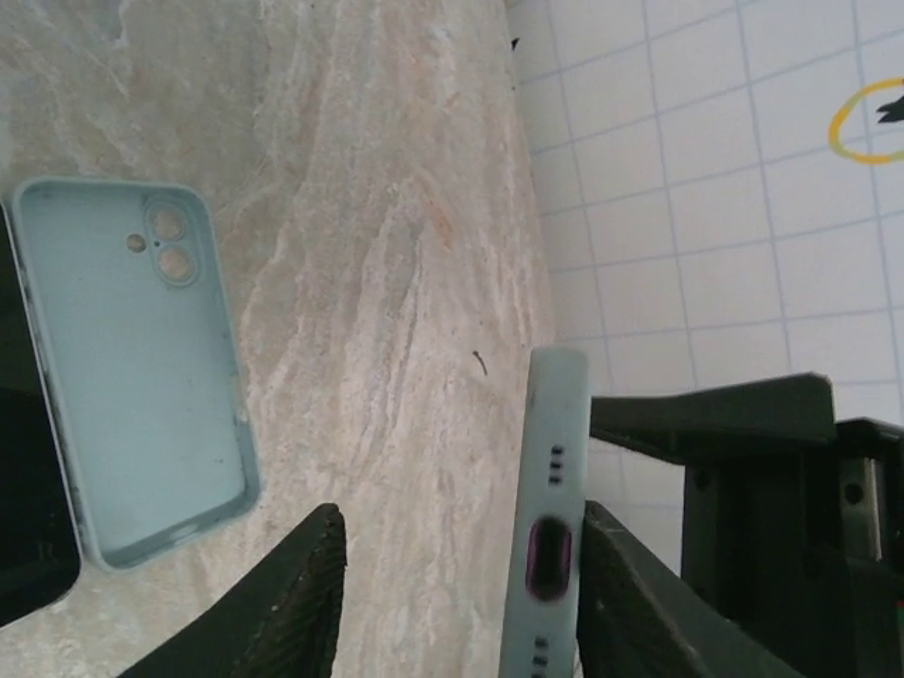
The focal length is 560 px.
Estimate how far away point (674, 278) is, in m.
0.570
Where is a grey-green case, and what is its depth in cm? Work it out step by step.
Location: (117, 264)
Edges: (101, 180), (174, 546)
Size in pixels = sqrt((174 - 101)**2 + (546 - 180)**2) = 373 px
Real size ~ 15.2 cm
Depth = focal length * real size / size in pixels = 560 * 15.2 / 373 = 22.8 cm
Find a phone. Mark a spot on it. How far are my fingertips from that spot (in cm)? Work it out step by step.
Where the fingertips would meet: pixel (458, 532), depth ~ 9.6 cm
Phone: pixel (541, 596), depth ~ 8.1 cm
Ahead = object depth - fingertip depth = 8.1 - 9.6 = -1.5 cm
Right of the fingertips ~ 1.2 cm
Down from the fingertips ~ 0.5 cm
Straight-line distance = sqrt(ahead**2 + right**2 + down**2) = sqrt((-1.5)**2 + 1.2**2 + 0.5**2) = 2.0 cm
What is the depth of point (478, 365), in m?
0.440
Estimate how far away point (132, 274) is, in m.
0.227
